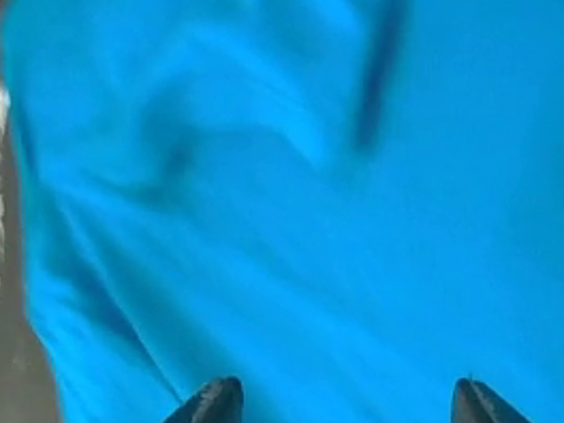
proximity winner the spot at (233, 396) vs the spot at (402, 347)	spot at (233, 396)
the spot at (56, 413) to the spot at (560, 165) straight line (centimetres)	33
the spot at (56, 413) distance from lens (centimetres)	44
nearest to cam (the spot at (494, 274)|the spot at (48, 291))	spot at (494, 274)
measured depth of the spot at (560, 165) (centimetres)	20
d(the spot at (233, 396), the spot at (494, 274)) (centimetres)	10
